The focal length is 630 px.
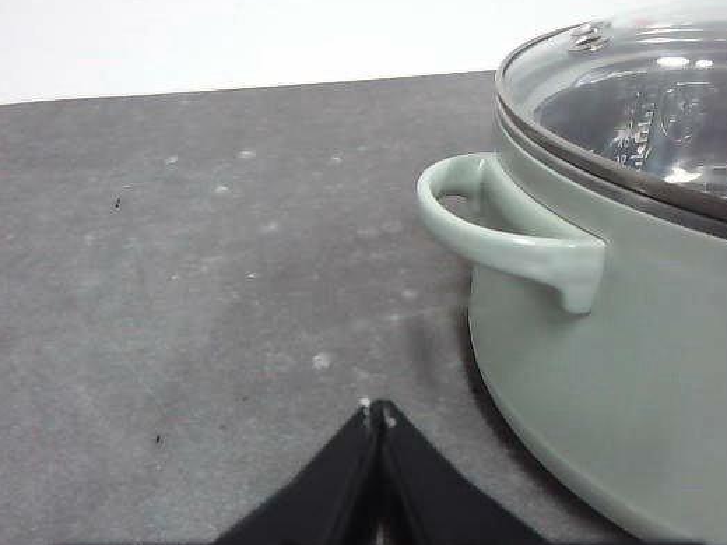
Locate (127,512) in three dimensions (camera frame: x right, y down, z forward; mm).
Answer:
(-95, 97, 257)

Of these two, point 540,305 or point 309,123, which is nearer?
point 540,305

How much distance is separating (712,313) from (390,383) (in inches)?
6.81

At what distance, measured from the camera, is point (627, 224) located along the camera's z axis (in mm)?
172

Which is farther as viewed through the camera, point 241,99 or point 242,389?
point 241,99

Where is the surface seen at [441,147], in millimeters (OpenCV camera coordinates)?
(68, -110, 562)

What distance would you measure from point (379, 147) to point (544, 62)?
298 mm

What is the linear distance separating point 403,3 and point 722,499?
657 mm

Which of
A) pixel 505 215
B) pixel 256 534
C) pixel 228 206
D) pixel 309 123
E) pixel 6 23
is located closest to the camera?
pixel 256 534

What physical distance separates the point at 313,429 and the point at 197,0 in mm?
570

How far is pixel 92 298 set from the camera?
389mm

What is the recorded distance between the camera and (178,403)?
1.012 ft

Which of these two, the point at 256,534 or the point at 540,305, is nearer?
the point at 256,534

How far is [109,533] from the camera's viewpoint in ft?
0.818

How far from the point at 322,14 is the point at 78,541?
2.027ft

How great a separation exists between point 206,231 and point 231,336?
127 millimetres

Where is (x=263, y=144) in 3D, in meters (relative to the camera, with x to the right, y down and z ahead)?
(-0.092, -0.118, 0.591)

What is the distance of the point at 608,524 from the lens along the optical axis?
238mm

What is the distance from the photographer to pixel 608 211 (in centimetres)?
17.5

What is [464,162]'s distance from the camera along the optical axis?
0.233 metres

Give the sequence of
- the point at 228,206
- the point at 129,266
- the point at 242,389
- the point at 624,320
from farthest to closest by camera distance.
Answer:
1. the point at 228,206
2. the point at 129,266
3. the point at 242,389
4. the point at 624,320

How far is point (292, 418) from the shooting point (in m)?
0.296

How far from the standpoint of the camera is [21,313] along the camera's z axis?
37.9cm
